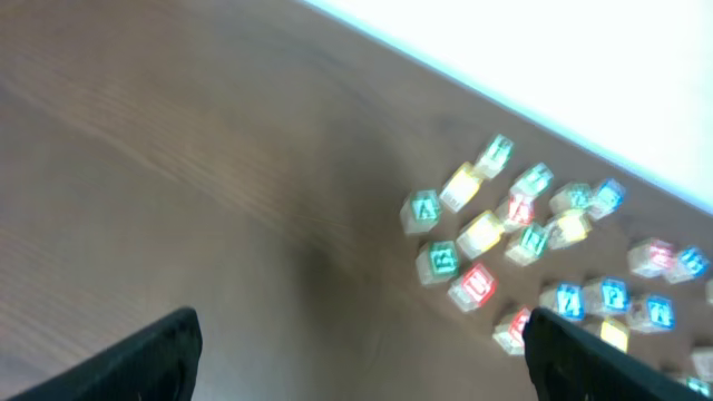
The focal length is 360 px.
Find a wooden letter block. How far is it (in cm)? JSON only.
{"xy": [471, 291], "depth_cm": 36.8}
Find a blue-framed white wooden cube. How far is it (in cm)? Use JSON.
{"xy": [609, 193], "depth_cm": 47.9}
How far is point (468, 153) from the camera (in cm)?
49.4
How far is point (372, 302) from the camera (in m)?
0.370
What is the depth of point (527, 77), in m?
0.509
